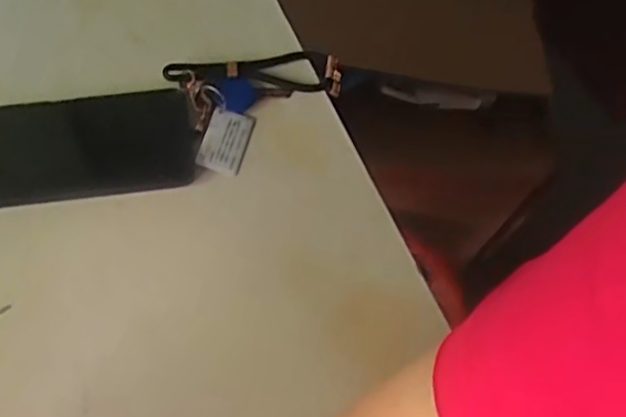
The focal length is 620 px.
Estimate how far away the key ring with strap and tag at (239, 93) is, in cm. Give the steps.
Endpoints: (165, 78), (338, 61)
True span ~ 12.8 cm
Span in pixels = sqrt((338 - 165)**2 + (78 - 61)**2) = 174 px
Distance from the camera = focal length * true span / span in pixels = 620 * 12.8 / 174 = 45.6 cm
